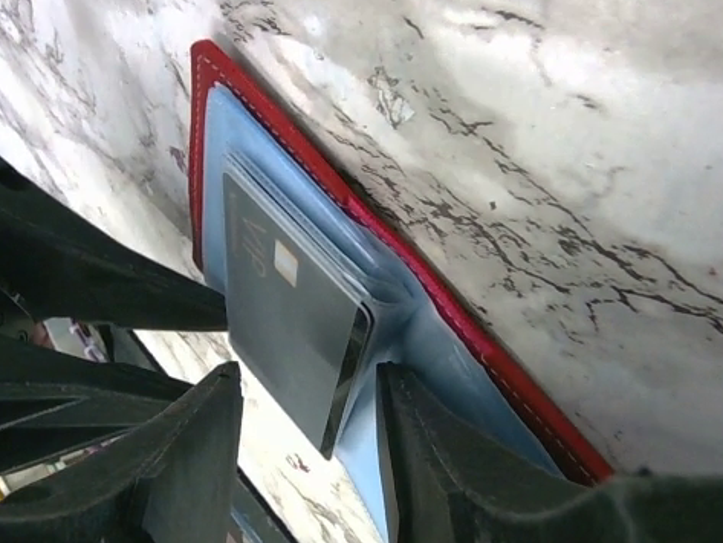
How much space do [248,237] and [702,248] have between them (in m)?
0.107

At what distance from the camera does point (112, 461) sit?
84mm

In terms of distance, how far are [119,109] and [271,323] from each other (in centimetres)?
12.0

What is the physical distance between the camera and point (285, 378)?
180 millimetres

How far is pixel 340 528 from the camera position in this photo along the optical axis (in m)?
0.255

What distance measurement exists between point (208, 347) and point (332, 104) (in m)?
0.184

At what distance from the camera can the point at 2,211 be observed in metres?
0.170

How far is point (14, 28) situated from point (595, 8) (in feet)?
1.025

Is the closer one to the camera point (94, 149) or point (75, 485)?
point (75, 485)

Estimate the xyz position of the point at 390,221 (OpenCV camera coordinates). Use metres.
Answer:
(0.006, -0.011, 0.131)

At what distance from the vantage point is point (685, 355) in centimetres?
9.0

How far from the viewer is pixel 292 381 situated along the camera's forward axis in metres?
0.177

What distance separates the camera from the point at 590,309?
10.0 centimetres

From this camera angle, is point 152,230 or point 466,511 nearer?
point 466,511

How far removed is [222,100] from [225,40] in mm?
14

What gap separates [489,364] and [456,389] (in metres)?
0.012

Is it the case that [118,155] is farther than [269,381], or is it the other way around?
[118,155]

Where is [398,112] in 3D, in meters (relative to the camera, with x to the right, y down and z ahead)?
(0.007, -0.030, 0.114)

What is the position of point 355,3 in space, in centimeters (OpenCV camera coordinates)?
(-0.1, -4.8, 11.0)

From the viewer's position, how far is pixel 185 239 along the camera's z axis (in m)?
0.239

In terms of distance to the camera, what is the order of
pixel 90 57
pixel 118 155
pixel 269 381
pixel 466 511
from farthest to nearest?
pixel 118 155 > pixel 90 57 > pixel 269 381 > pixel 466 511

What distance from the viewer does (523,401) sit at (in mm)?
119

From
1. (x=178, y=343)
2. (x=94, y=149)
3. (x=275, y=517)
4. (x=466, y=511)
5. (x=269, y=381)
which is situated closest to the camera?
(x=466, y=511)
